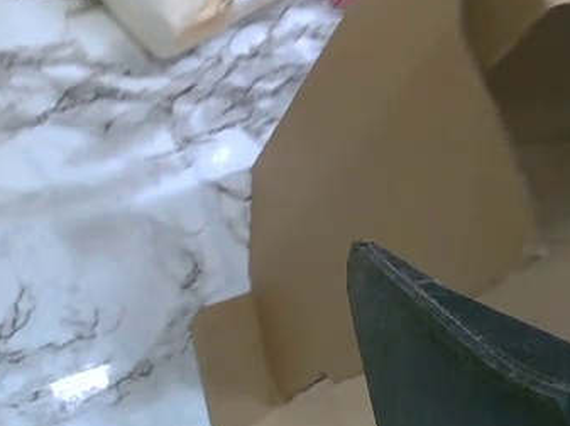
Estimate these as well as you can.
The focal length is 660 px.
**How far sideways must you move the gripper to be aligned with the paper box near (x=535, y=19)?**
right by 9.3 cm

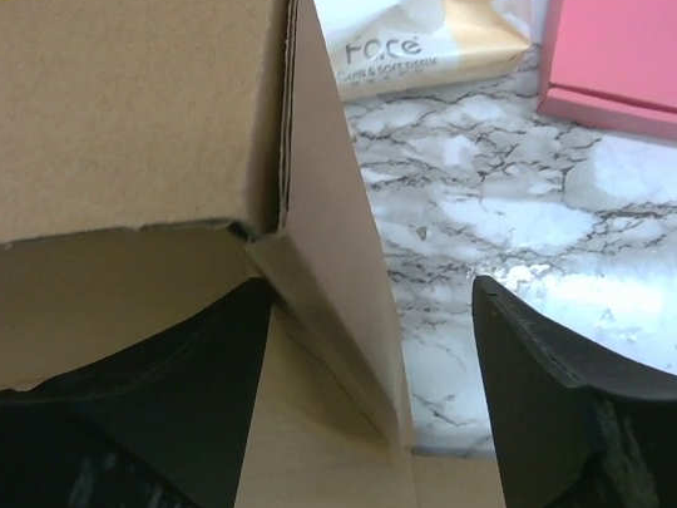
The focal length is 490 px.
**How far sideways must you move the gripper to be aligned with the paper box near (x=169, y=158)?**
left by 3.7 cm

